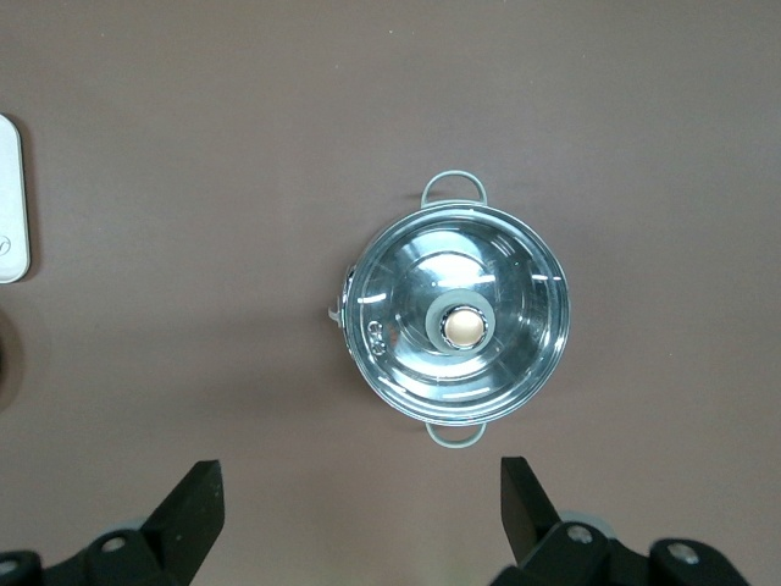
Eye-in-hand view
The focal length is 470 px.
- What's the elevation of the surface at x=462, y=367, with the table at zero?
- 6 cm
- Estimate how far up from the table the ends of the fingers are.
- 48 cm
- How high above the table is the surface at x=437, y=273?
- 3 cm
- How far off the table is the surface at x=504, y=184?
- 0 cm
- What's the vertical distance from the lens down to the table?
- 63 cm
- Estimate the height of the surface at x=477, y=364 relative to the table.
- 6 cm
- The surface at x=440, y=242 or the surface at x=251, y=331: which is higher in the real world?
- the surface at x=440, y=242
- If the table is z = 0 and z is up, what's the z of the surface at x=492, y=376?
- 8 cm
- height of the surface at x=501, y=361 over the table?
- 7 cm
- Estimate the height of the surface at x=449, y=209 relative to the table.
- 12 cm
